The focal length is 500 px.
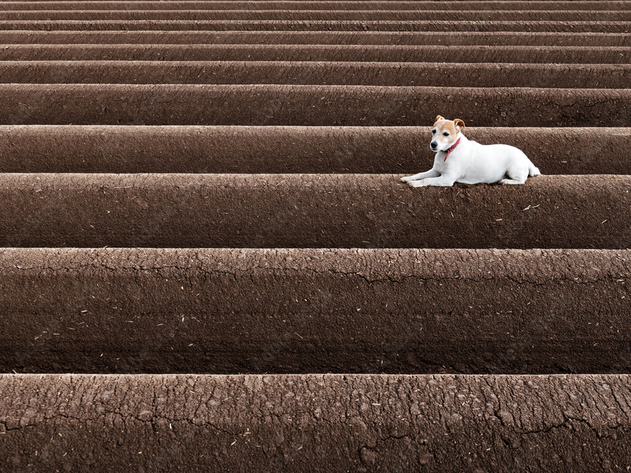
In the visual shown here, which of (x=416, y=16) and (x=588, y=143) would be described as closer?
(x=588, y=143)

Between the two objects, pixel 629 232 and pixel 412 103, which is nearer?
pixel 629 232

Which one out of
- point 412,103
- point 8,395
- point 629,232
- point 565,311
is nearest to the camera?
point 8,395

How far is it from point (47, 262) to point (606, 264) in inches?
146

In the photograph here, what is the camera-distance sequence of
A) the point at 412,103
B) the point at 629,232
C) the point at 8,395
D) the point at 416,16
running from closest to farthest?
1. the point at 8,395
2. the point at 629,232
3. the point at 412,103
4. the point at 416,16

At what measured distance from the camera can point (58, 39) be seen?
24.9 ft

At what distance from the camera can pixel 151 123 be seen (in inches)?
222

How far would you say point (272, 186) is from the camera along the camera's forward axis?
4091mm

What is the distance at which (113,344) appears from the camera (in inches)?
134

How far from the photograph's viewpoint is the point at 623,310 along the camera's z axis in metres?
3.23

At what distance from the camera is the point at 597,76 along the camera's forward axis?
237 inches

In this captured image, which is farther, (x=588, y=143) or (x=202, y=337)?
(x=588, y=143)

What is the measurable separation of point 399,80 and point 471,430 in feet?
15.3

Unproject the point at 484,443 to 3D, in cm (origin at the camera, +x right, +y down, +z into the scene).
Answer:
(84, 103, 248)

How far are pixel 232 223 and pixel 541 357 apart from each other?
2.48 meters

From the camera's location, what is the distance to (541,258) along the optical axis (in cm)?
335

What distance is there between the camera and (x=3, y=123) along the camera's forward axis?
19.0ft

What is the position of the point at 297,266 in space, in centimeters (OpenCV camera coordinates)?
(-12, 20, 334)

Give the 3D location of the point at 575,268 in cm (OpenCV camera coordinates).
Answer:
(170, 21, 326)

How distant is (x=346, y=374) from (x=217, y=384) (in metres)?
0.75

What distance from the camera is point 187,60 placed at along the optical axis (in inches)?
274

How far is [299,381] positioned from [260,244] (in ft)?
5.21

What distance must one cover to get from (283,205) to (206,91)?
225 centimetres
